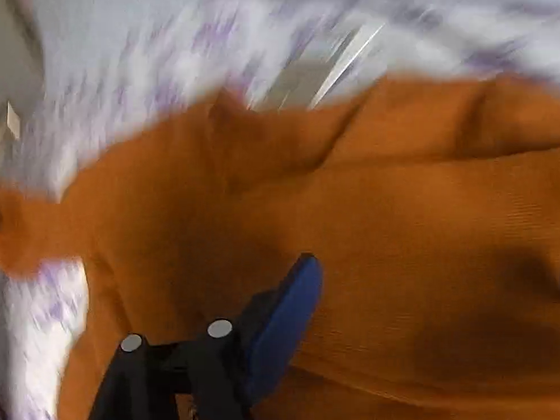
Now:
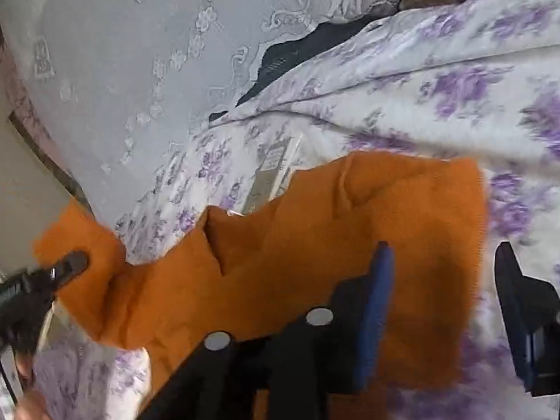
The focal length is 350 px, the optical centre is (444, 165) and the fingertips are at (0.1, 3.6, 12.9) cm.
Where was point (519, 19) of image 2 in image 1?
out of view
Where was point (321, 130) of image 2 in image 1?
[415, 36]
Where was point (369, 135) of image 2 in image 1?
[501, 66]
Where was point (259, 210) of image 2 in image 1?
[293, 109]
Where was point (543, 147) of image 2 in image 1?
out of view
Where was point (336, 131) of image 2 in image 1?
[443, 44]
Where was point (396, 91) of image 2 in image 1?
[541, 28]
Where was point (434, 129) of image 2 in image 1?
out of view
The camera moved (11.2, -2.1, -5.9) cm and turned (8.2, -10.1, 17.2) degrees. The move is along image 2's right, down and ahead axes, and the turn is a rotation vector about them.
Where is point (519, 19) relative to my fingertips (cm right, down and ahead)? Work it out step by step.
In image 1: out of view, so can't triangulate
Depth by eye ~ 22.7 cm
Right of the camera ~ 5.2 cm
Down from the camera ~ -10.2 cm
Offset = (right, down, depth) - fingertips = (5.2, -10.2, 22.7) - (0.1, 3.6, 12.9) = (5.1, -13.8, 9.8) cm
Between the fingers? no
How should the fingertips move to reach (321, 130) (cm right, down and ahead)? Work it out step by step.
In image 1: (415, 36)
Lens distortion: small
Corrected for the turn = (415, 36) rotated by (-8.2, 10.1, -17.2) degrees = (448, 95)
Disparity in x = 448 - 321 = 127 px
Pixels from centre = 448 - 444 = 4 px
Depth = (focal length * move right - pixels from centre * move ahead) / disparity = (350 * 11.2 - 4 * (-5.9)) / 127 = (3920 - (-23.6)) / 127 = 3943.6 / 127 = 31.1 cm
Right of the camera ~ -11.4 cm
Down from the camera ~ -3.2 cm
Offset = (right, down, depth) - fingertips = (-11.4, -3.2, 31.1) - (0.1, 3.6, 12.9) = (-11.5, -6.8, 18.2) cm
Between the fingers? no
